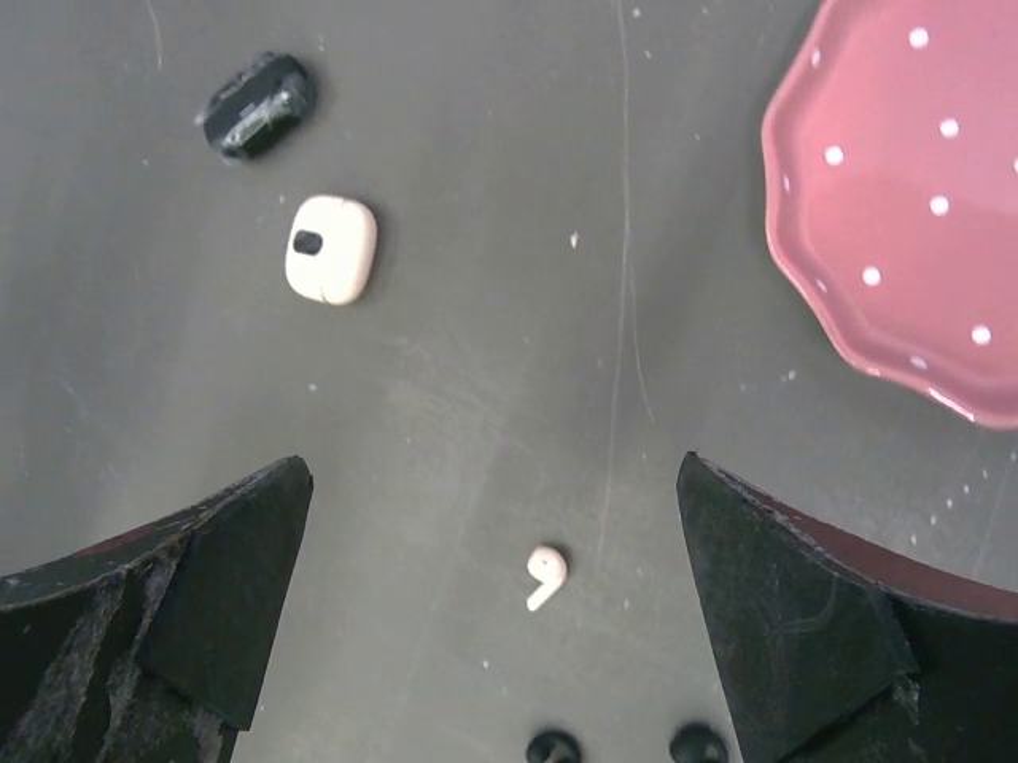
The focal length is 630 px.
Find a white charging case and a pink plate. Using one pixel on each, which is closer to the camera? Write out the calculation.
White charging case: pixel (334, 234), depth ≈ 30.8 cm
Pink plate: pixel (893, 118), depth ≈ 24.3 cm
Depths: 24.3 < 30.8
Answer: pink plate
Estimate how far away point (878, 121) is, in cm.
24.5
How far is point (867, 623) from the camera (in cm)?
7.3
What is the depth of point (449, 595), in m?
0.31
